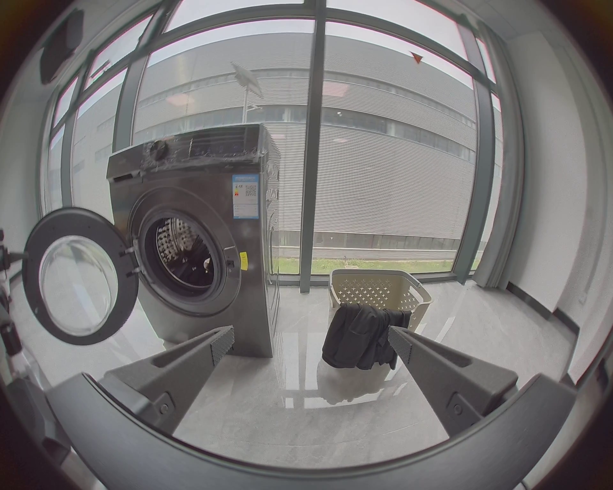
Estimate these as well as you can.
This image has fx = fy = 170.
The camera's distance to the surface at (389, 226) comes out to 111.9 cm.
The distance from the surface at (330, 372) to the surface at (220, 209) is 72.5 cm.
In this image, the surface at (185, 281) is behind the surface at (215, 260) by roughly 13.0 cm.
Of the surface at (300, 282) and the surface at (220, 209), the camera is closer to the surface at (220, 209).
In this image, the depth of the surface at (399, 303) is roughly 70.7 cm.
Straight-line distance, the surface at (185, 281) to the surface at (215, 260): 28.5 cm.
